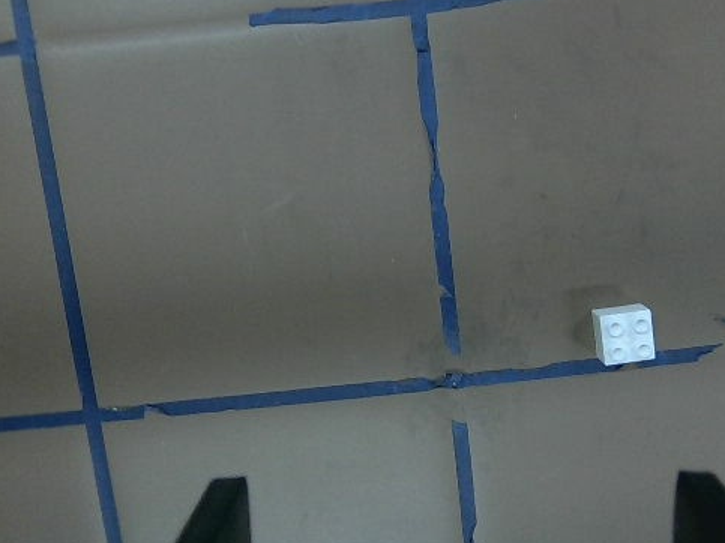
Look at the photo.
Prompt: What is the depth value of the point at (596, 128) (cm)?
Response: 42cm

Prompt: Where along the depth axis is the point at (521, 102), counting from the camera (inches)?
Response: 17in

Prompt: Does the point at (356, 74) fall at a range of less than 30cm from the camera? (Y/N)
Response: N

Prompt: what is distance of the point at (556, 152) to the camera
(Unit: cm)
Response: 42cm

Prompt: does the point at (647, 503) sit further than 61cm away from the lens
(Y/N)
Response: N

